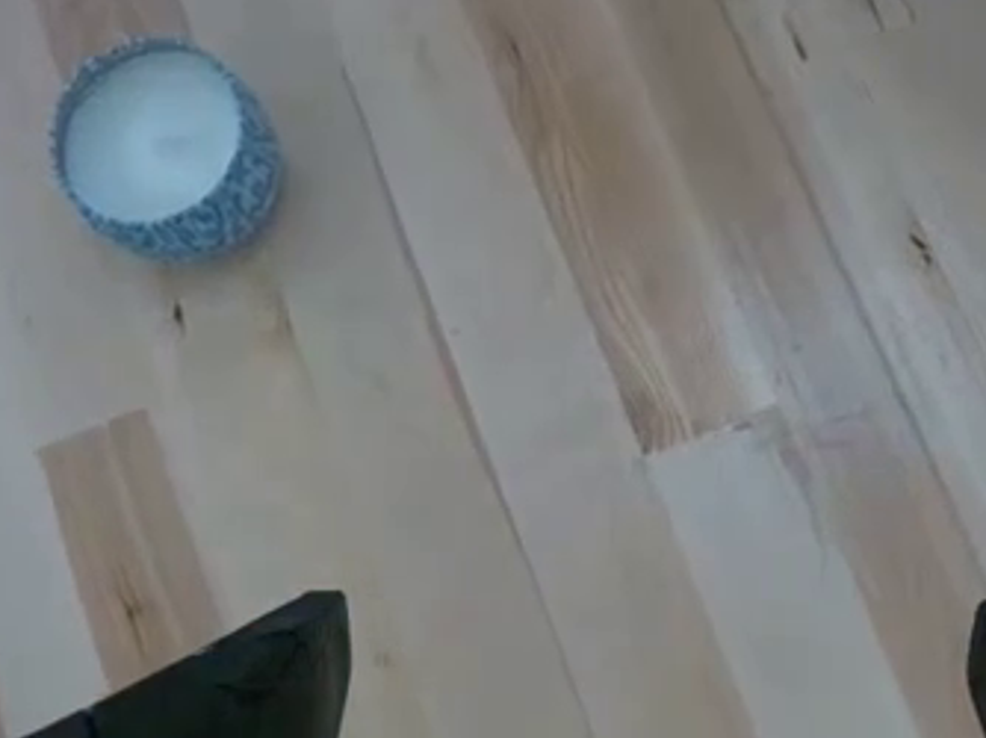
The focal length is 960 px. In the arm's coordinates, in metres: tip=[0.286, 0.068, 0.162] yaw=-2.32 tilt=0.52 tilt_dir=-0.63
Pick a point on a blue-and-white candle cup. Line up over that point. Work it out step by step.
Blue-and-white candle cup: at (169, 163)
Spot straight below the gripper: (652, 626)
Error right in the picture ≈ -0.139 m
Error up in the picture ≈ 0.133 m
Picture right, in the arm's axes = (cos(yaw), sin(yaw)) = (cos(-2.32), sin(-2.32)) = (-0.681, -0.732)
Picture up, in the arm's axes = (-sin(yaw), cos(yaw)) = (0.732, -0.681)
Move = error right × picture right + error up × picture up = -0.139 × (-0.681, -0.732) + 0.133 × (0.732, -0.681) = (0.192, 0.011) m
New position = tip + move = (0.286, 0.068) + (0.192, 0.011) = (0.478, 0.079) m
Distance to move = √(0.192² + 0.011²) = 0.192 m
Already lined up (within 0.02 m)? 0.192 ≥ 0.02, so no
